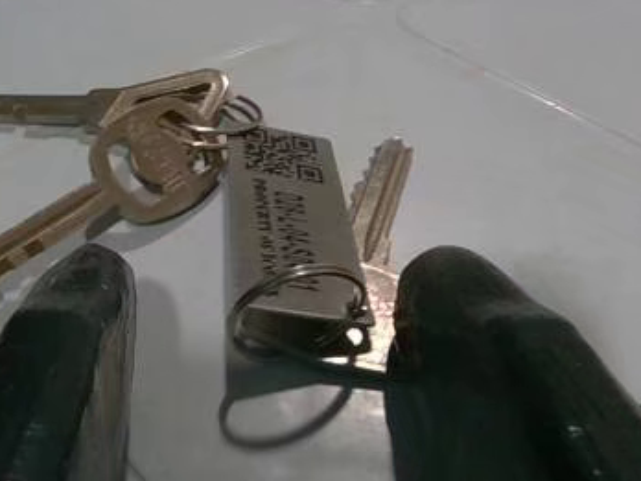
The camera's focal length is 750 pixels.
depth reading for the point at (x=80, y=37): 169 millimeters
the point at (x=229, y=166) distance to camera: 124 millimeters
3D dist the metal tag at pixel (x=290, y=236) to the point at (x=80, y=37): 91 millimeters
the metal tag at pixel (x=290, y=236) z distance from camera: 110 millimeters
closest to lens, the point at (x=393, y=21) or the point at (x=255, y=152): the point at (x=255, y=152)
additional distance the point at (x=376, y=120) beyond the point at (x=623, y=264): 24 millimeters
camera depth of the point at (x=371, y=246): 122 millimeters
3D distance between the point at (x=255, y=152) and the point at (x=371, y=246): 25 millimeters
